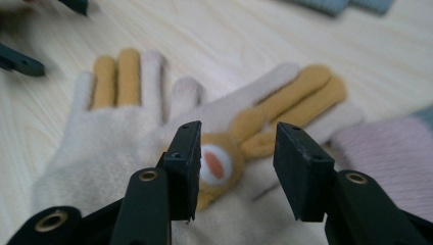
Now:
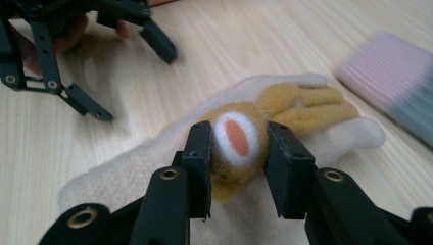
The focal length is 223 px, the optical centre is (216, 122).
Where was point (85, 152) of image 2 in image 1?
[27, 105]
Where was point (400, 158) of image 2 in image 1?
[293, 21]
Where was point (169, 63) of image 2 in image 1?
[84, 14]
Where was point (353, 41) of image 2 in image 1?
out of view
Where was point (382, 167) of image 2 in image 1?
[281, 31]
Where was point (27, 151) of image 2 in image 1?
out of view
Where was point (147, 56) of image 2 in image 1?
[62, 15]
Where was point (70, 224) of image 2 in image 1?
on the gripper
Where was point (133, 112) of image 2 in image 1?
[63, 61]
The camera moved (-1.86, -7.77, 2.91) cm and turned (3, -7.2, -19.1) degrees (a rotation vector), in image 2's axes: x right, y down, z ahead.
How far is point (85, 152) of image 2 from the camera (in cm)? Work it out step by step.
Match in image 1: (27, 105)
Lens distortion: small
With the camera's turn undone = (27, 105) rotated by (-3, 7.2, 19.1) degrees = (84, 67)
Parallax in y = 67 - 152 = -85 px
Pixels from centre = 67 - 122 = -55 px
Depth = (focal length * move down - pixels from centre * move ahead) / parallax = (223 * (-7.77) - (-55) * 2.91) / (-85) = (-1732.71 - (-160.05)) / (-85) = -1572.66 / (-85) = 18.5 cm
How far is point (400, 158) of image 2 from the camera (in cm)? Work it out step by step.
Match in image 1: (293, 21)
Lens distortion: small
With the camera's turn undone = (293, 21) rotated by (-3, 7.2, 19.1) degrees = (353, 65)
Parallax in y = 65 - 158 = -93 px
Pixels from centre = 65 - 122 = -57 px
Depth = (focal length * move down - pixels from centre * move ahead) / parallax = (223 * (-7.77) - (-57) * 2.91) / (-93) = (-1732.71 - (-165.87)) / (-93) = -1566.84 / (-93) = 16.8 cm
